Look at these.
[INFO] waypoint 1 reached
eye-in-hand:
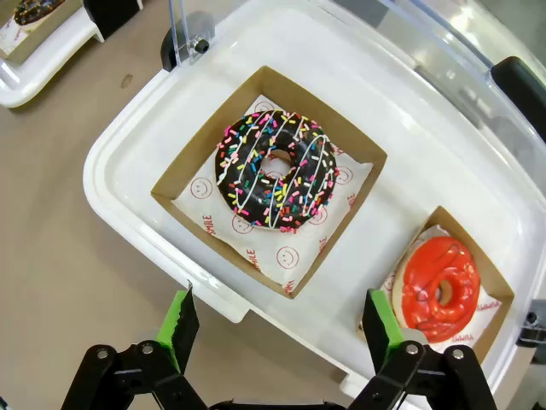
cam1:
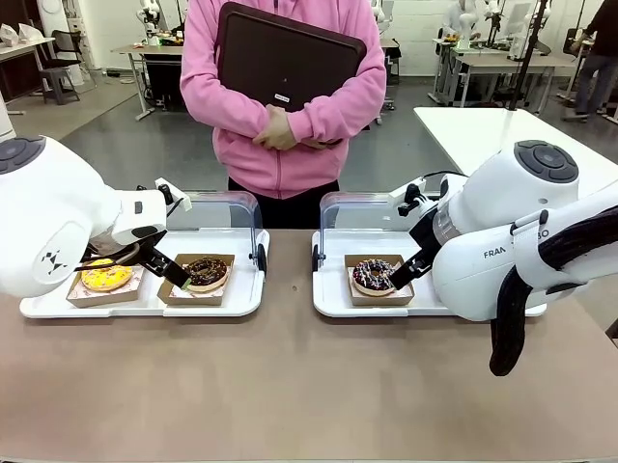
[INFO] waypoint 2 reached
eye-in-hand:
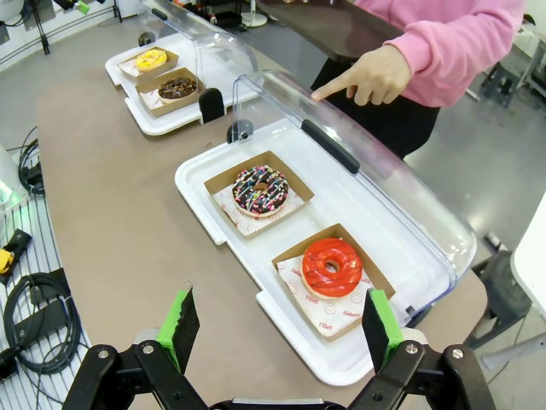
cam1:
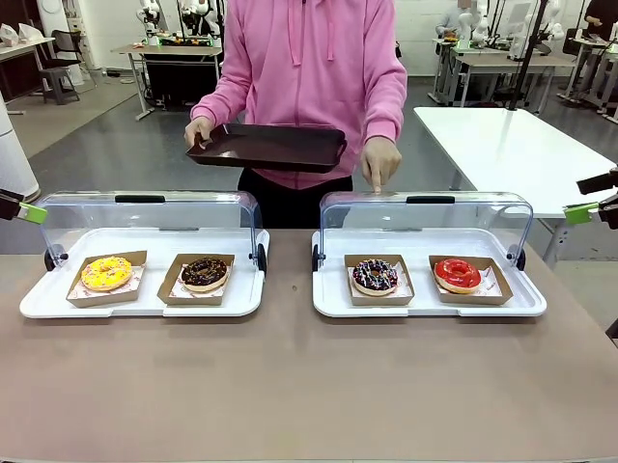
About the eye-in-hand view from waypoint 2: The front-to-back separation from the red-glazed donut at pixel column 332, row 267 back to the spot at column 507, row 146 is 69.8 inches.
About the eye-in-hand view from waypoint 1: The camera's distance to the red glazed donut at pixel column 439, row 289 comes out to 9.3 inches.
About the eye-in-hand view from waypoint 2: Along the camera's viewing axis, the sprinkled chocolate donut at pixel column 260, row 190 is 19.9 inches out.
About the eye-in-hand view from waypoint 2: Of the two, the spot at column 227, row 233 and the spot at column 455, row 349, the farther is the spot at column 227, row 233.
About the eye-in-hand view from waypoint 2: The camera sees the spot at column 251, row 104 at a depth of 20.1 inches.
